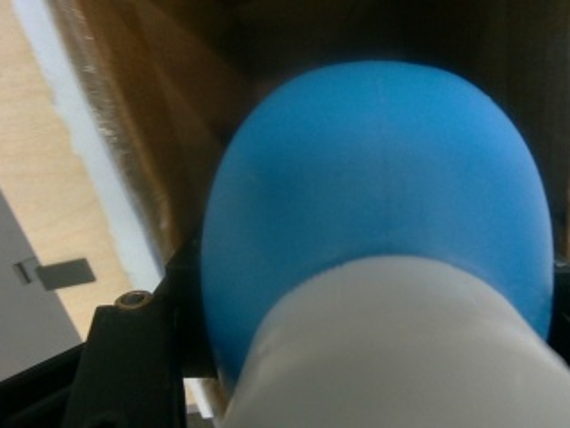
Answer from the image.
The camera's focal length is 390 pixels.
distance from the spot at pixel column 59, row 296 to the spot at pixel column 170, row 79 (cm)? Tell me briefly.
Around 29.0 cm, point to point.
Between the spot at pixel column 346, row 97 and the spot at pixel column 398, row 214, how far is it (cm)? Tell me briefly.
About 2.8 cm, straight-line.
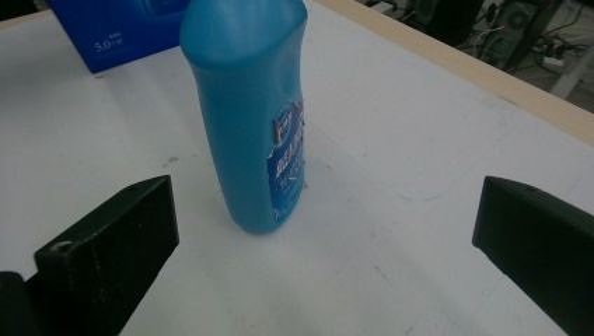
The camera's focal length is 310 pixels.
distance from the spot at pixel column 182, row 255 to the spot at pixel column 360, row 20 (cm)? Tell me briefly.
Around 43.9 cm, point to point.
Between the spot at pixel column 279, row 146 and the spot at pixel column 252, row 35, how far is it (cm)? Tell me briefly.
About 6.9 cm, straight-line.
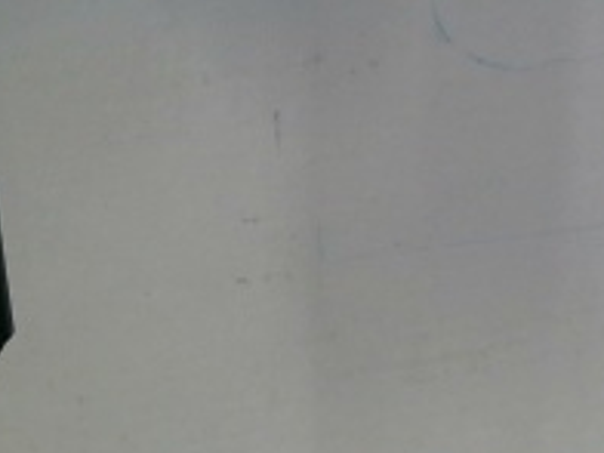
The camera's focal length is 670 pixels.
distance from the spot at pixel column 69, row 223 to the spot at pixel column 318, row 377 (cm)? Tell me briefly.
Around 12.8 cm, point to point.
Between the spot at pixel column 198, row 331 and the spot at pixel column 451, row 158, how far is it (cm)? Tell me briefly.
About 12.9 cm, straight-line.
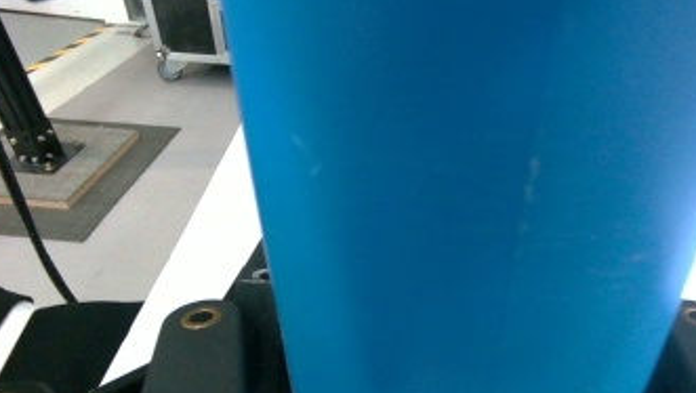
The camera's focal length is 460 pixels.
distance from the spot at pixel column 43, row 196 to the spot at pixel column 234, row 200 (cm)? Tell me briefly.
Around 144.5 cm, point to point.
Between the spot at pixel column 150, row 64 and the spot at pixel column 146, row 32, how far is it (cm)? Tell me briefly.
About 54.2 cm, straight-line.
